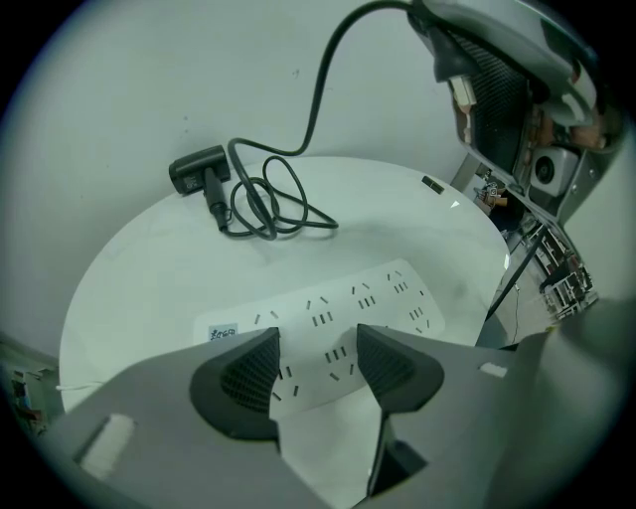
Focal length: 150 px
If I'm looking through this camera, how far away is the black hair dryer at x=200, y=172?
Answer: Approx. 22.5 cm.
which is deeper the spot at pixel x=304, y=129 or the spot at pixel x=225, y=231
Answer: The spot at pixel x=304, y=129.
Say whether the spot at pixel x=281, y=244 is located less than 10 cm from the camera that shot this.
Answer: Nope.
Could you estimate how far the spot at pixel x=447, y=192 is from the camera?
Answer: Approx. 37.0 cm.
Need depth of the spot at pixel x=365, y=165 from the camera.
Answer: Approx. 38.4 cm.
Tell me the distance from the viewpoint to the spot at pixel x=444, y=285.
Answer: Approx. 17.0 cm.
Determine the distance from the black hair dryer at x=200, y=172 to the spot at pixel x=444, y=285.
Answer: Approx. 45.6 cm.
